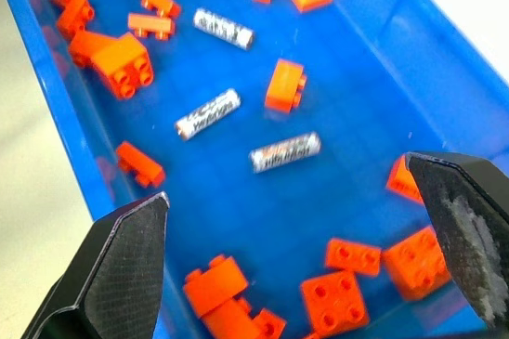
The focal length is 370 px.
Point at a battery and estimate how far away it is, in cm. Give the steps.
Pixel: (206, 20)
Edges: (194, 15), (252, 41)
Apparent size = sqrt((252 - 194)**2 + (41 - 15)**2) = 64 px
Actual size ~ 4.4 cm
Distance from the camera = focal length * actual size / apparent size = 370 * 4.4 / 64 = 25.4 cm
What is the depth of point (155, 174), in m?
0.21
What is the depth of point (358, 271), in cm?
19.5
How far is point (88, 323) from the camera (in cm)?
6.1
